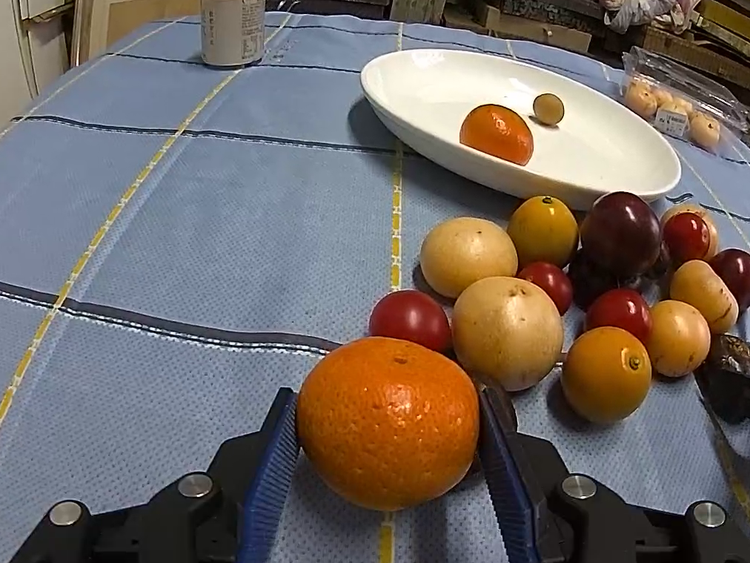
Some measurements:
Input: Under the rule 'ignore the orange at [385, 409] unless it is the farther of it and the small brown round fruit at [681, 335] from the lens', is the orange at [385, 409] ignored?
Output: yes
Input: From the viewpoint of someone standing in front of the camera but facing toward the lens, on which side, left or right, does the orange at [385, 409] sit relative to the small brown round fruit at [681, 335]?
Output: right
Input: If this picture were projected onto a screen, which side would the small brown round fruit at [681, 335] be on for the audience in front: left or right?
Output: right
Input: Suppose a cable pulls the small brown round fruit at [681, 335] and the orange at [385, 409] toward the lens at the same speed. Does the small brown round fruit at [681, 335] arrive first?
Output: no
